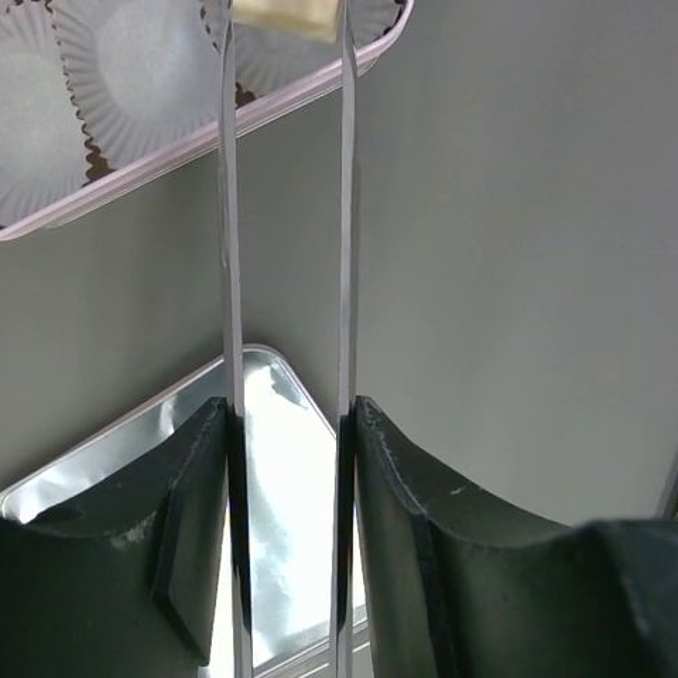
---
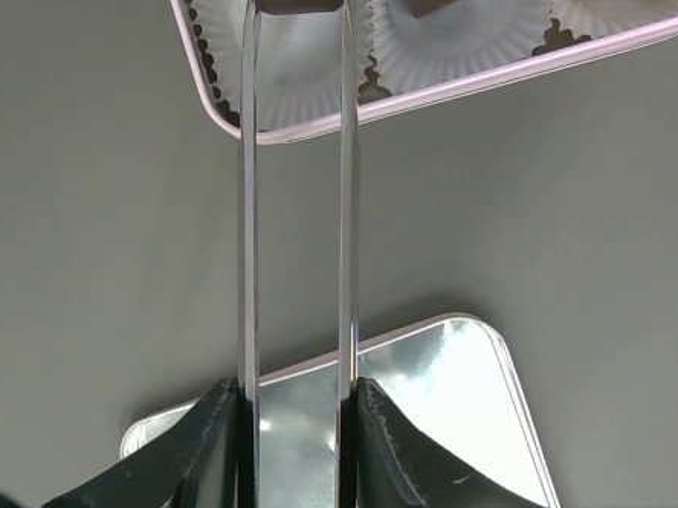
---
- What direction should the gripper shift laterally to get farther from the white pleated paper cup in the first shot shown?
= right
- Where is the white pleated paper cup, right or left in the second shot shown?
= right
